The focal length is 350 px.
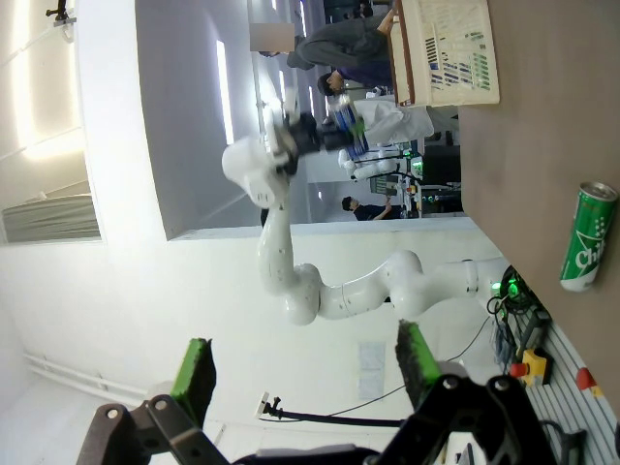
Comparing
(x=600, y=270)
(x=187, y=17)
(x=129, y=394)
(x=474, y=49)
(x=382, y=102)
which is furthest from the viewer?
(x=129, y=394)

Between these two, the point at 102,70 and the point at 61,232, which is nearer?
the point at 102,70

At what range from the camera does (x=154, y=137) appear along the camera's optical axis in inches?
83.02

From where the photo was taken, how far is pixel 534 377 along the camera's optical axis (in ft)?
2.18

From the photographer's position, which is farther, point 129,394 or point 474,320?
point 129,394

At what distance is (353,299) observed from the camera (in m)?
1.02

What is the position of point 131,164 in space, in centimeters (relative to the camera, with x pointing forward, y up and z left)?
(209.9, 50.4, 120.6)

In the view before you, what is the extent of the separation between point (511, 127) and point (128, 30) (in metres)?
2.31

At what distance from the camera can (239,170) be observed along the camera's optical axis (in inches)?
30.91

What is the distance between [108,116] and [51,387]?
3.36 metres

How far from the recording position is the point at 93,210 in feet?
7.85

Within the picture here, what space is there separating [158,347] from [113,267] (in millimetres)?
752

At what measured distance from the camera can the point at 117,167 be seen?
2122 millimetres

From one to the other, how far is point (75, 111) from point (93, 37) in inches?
41.04

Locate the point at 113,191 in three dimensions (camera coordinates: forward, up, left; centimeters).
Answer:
(218.9, 33.9, 139.5)

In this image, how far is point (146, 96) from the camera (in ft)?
6.55

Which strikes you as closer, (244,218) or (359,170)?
(359,170)

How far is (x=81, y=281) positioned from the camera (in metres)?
2.56

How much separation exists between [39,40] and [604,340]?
13.816 feet

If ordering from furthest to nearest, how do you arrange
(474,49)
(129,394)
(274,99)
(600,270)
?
(274,99)
(129,394)
(474,49)
(600,270)

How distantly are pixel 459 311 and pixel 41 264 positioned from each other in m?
3.53

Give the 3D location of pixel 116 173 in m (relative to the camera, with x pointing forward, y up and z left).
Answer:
(2.142, 0.454, 1.348)

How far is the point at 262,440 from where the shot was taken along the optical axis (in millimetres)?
2666
